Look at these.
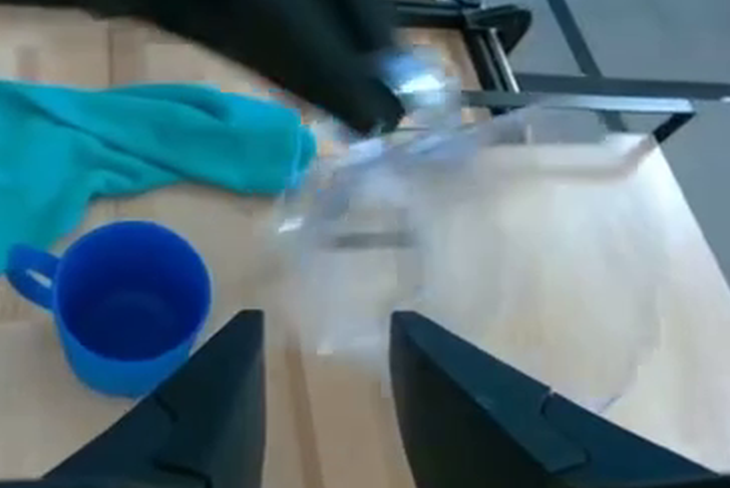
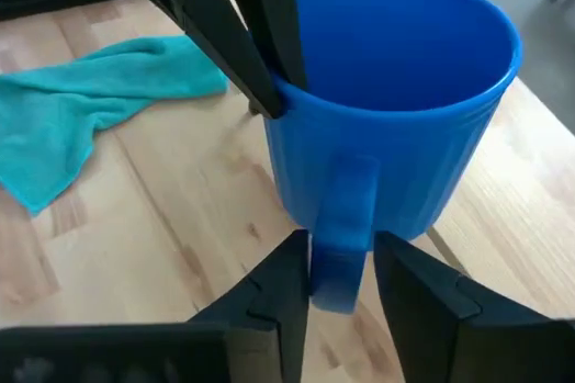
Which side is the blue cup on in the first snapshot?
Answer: left
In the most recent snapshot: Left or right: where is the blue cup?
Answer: right
